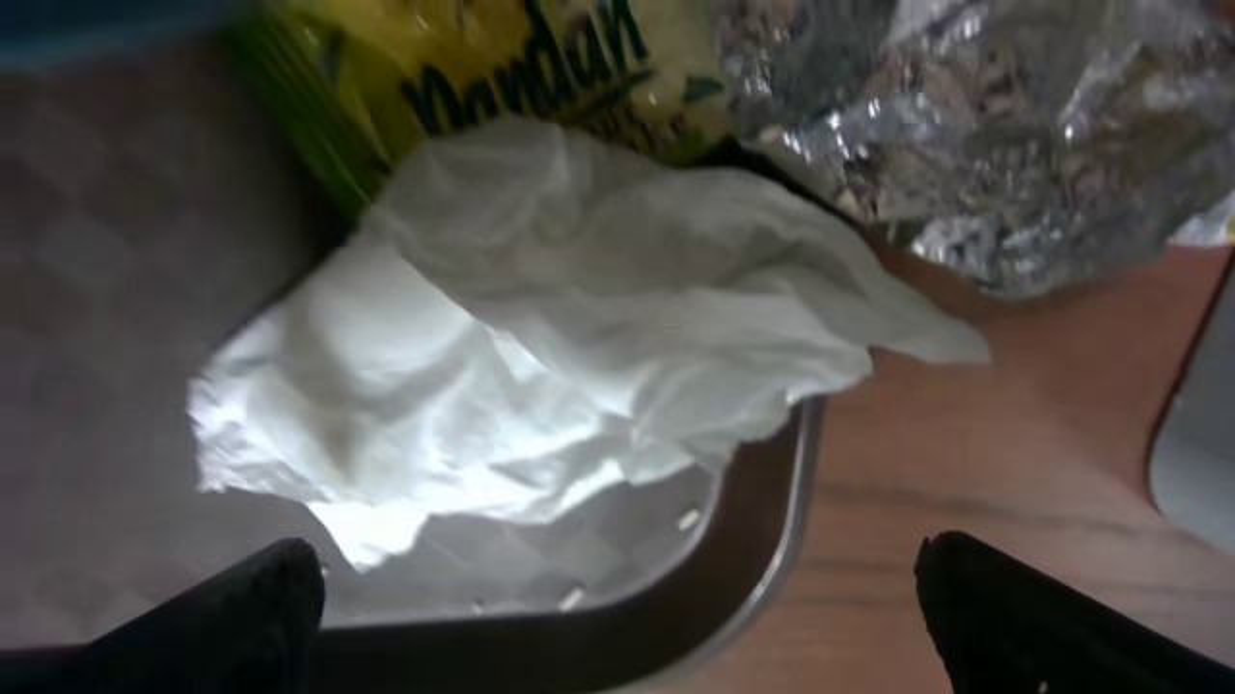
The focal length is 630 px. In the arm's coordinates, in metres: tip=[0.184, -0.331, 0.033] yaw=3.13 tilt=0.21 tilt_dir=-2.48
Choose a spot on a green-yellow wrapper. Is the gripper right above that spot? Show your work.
Green-yellow wrapper: pixel (502, 68)
Going straight down, the gripper lands at: (595, 486)
Error right in the picture ~ -0.014 m
Error up in the picture ~ 0.072 m
Picture right, in the arm's axes = (cos(yaw), sin(yaw)) = (cos(3.13), sin(3.13)) = (-1.000, 0.012)
Picture up, in the arm's axes = (-sin(yaw), cos(yaw)) = (-0.012, -1.000)
Move = error right * picture right + error up * picture up = -0.014 * (-1.000, 0.012) + 0.072 * (-0.012, -1.000) = (0.013, -0.072) m
New position = tip + move = (0.184, -0.331) + (0.013, -0.072) = (0.197, -0.403) m
Length of the move = sqrt(0.013**2 + (-0.072)**2) = 0.073 m
Lined up (within 0.02 m)? 0.073 >= 0.02, so no
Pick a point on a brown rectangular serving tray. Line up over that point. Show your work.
Brown rectangular serving tray: pixel (772, 560)
Going straight down, the gripper lands at: (595, 486)
Error right in the picture ~ 0.041 m
Error up in the picture ~ -0.029 m
Picture right, in the arm's axes = (cos(yaw), sin(yaw)) = (cos(3.13), sin(3.13)) = (-1.000, 0.012)
Picture up, in the arm's axes = (-sin(yaw), cos(yaw)) = (-0.012, -1.000)
Move = error right * picture right + error up * picture up = 0.041 * (-1.000, 0.012) + (-0.029) * (-0.012, -1.000) = (-0.041, 0.029) m
New position = tip + move = (0.184, -0.331) + (-0.041, 0.029) = (0.143, -0.302) m
Length of the move = sqrt((-0.041)**2 + 0.029**2) = 0.050 m
Lined up before the move (within 0.02 m)? 0.050 >= 0.02, so no
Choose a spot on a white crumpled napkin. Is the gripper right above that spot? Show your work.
White crumpled napkin: pixel (560, 367)
Going straight down, the gripper lands at: (595, 486)
Error right in the picture ~ -0.006 m
Error up in the picture ~ 0.027 m
Picture right, in the arm's axes = (cos(yaw), sin(yaw)) = (cos(3.13), sin(3.13)) = (-1.000, 0.012)
Picture up, in the arm's axes = (-sin(yaw), cos(yaw)) = (-0.012, -1.000)
Move = error right * picture right + error up * picture up = -0.006 * (-1.000, 0.012) + 0.027 * (-0.012, -1.000) = (0.006, -0.027) m
New position = tip + move = (0.184, -0.331) + (0.006, -0.027) = (0.190, -0.358) m
Length of the move = sqrt(0.006**2 + (-0.027)**2) = 0.028 m
Lined up (within 0.02 m)? 0.028 >= 0.02, so no
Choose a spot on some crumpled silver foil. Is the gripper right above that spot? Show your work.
Crumpled silver foil: pixel (965, 116)
Going straight down, the gripper lands at: (595, 486)
Error right in the picture ~ 0.053 m
Error up in the picture ~ 0.066 m
Picture right, in the arm's axes = (cos(yaw), sin(yaw)) = (cos(3.13), sin(3.13)) = (-1.000, 0.012)
Picture up, in the arm's axes = (-sin(yaw), cos(yaw)) = (-0.012, -1.000)
Move = error right * picture right + error up * picture up = 0.053 * (-1.000, 0.012) + 0.066 * (-0.012, -1.000) = (-0.054, -0.065) m
New position = tip + move = (0.184, -0.331) + (-0.054, -0.065) = (0.130, -0.396) m
Length of the move = sqrt((-0.054)**2 + (-0.065)**2) = 0.085 m
Lined up (within 0.02 m)? 0.085 >= 0.02, so no
